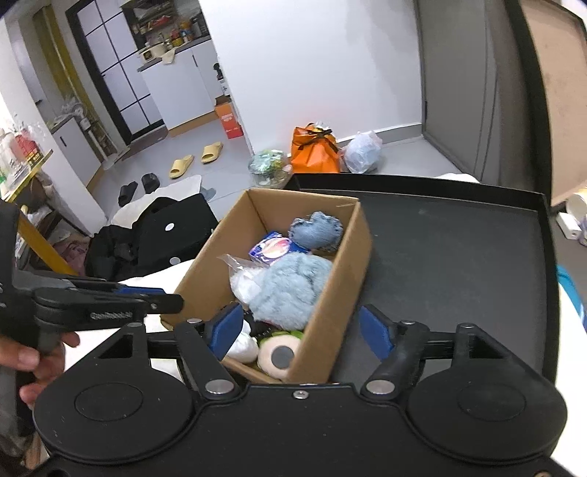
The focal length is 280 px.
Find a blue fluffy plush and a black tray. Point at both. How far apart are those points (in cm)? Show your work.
Blue fluffy plush: at (294, 282), depth ≈ 26.4 cm
Black tray: at (459, 252), depth ≈ 30.4 cm
Gap in the image plane ≈ 20.7 cm
Depth gap = 30.4 - 26.4 = 4.0 cm
Distance = √(gap in the image plane² + depth gap²) = √(20.7² + 4.0²) = 21.1 cm
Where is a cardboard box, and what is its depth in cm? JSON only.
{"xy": [223, 108], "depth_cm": 161.2}
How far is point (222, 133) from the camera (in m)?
1.881
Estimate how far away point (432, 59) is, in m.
0.944
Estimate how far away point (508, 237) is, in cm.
28.9
